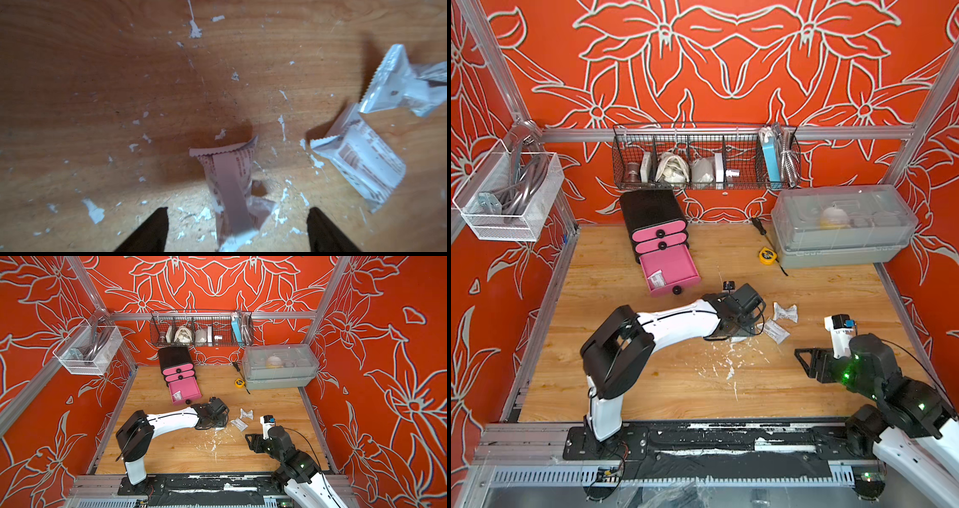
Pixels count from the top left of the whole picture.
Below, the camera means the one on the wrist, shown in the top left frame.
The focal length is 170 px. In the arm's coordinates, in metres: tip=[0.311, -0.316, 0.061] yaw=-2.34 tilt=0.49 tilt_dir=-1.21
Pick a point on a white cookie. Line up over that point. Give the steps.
White cookie: pixel (232, 181)
Where the gripper would land: (231, 203)
Offset right in the image ≈ 0.001 m
Offset up in the image ≈ 0.012 m
Image right, in the arm's axes = (cos(yaw), sin(yaw)) = (cos(-2.34), sin(-2.34)) = (-0.696, -0.718)
Image up, in the arm's axes = (-sin(yaw), cos(yaw)) = (0.718, -0.696)
Move = offset right × image right + offset up × image up = 0.001 × (-0.696, -0.718) + 0.012 × (0.718, -0.696) = (0.008, -0.009) m
Goal = tip + move = (0.311, -0.316) + (0.008, -0.009) = (0.319, -0.325) m
Distance to move = √(0.008² + (-0.009)²) = 0.012 m
Lined up before the move (within 0.02 m)? 0.012 < 0.02, so yes
